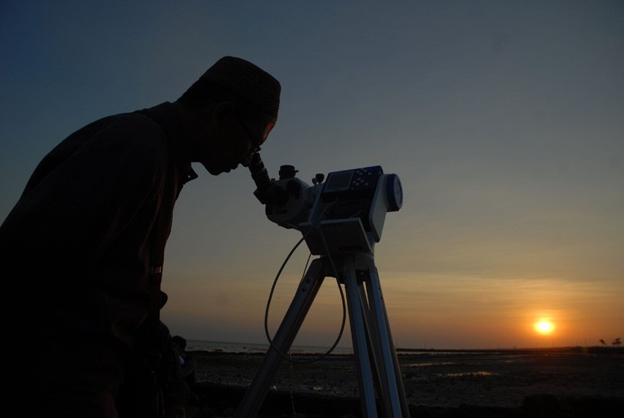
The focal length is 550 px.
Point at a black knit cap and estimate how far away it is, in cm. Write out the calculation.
Pixel: (246, 83)
Endpoints: (213, 65), (279, 101)
Size in pixels = √((279 − 213)² + (101 − 65)²) = 75 px
True size ≈ 19.0 cm
Distance from the camera = focal length × true size / size in pixels = 550 × 19.0 / 75 = 139.3 cm
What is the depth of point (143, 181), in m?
1.117
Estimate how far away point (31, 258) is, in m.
1.015
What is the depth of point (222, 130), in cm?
138.4
